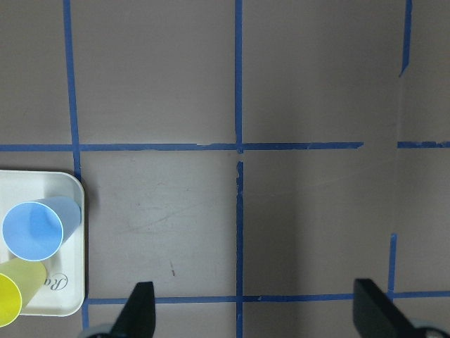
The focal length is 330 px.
**How much does the wrist need to advance for the fingertips to be even with the cup at pixel <38, 225>? I need it in cm. Reply in plain English.**
About 29.8 centimetres, forward only.

**Identify whether the cup at pixel <38, 225> is left or right of the gripper in the image. Reply in plain English.**
Left, no doubt.

